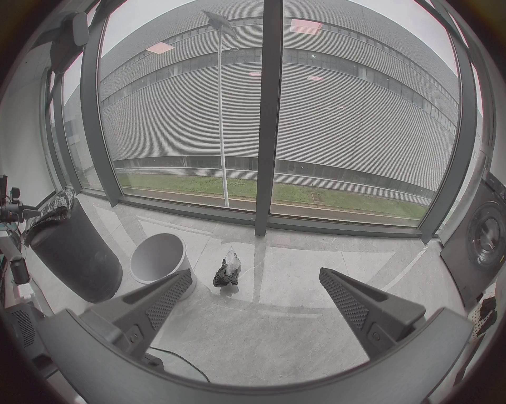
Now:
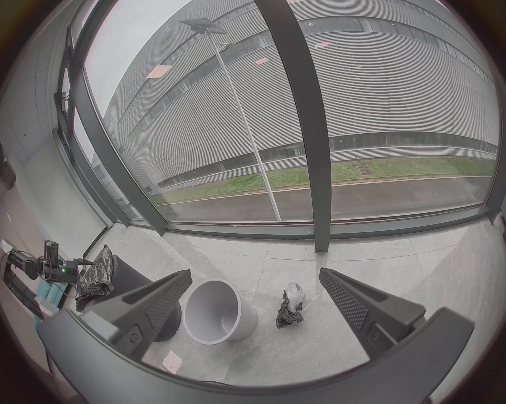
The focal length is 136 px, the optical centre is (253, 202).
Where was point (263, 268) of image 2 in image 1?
[208, 242]
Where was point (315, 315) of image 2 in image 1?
[248, 283]
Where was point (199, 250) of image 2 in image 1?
[150, 222]
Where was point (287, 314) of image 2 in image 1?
[223, 275]
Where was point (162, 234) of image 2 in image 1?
[114, 205]
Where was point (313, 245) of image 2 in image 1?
[253, 229]
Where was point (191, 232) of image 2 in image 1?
[145, 207]
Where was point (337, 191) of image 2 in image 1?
[279, 188]
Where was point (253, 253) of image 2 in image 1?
[201, 230]
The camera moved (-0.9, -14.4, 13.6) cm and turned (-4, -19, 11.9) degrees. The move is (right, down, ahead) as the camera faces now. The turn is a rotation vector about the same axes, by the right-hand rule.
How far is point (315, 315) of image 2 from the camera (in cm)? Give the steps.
In image 1: (248, 283)
Lens distortion: too large to triangulate
Estimated depth ≈ 41.8 cm
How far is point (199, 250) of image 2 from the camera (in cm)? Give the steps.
In image 1: (150, 222)
Lens distortion: too large to triangulate
Estimated depth ≈ 93.0 cm
